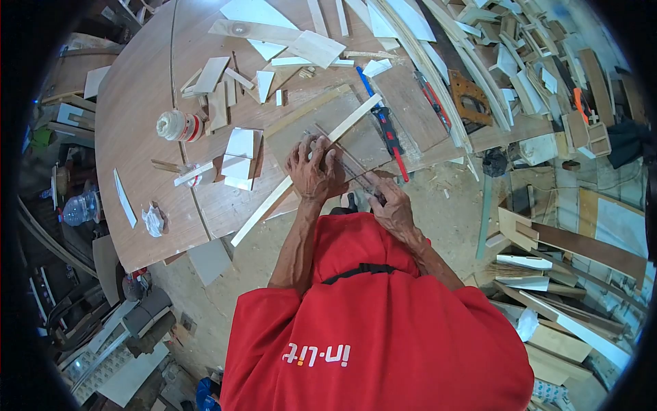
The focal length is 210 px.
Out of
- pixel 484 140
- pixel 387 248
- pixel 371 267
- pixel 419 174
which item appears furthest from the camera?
pixel 419 174

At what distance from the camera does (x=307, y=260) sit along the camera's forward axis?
1.326ft

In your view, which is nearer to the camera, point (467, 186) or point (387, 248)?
point (387, 248)

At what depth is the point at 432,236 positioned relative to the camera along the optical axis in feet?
4.395

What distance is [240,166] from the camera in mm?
468

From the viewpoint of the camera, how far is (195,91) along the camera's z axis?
1.419ft

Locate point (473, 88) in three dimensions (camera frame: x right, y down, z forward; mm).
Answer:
(339, -317, 387)

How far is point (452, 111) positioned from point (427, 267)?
37.0 centimetres

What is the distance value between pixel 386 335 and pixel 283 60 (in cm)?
57.9

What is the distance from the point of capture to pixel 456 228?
130.5 cm

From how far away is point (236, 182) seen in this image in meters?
0.498

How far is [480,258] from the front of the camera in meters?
1.360

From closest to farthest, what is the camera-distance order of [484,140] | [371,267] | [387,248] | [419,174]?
[371,267] < [387,248] < [484,140] < [419,174]

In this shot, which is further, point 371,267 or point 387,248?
point 387,248

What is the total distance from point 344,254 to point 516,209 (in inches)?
65.26

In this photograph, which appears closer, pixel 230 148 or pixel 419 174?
pixel 230 148

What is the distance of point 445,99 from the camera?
1.350ft

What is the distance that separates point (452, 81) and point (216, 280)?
186.9 cm

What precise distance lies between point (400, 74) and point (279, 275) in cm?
51.6

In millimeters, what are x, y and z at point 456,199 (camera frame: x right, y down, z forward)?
(792, -93, 1271)

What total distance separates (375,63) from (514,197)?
156.1cm

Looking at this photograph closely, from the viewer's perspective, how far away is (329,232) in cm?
52.2

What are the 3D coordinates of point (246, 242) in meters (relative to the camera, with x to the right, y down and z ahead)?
(-0.653, 0.208, 1.361)
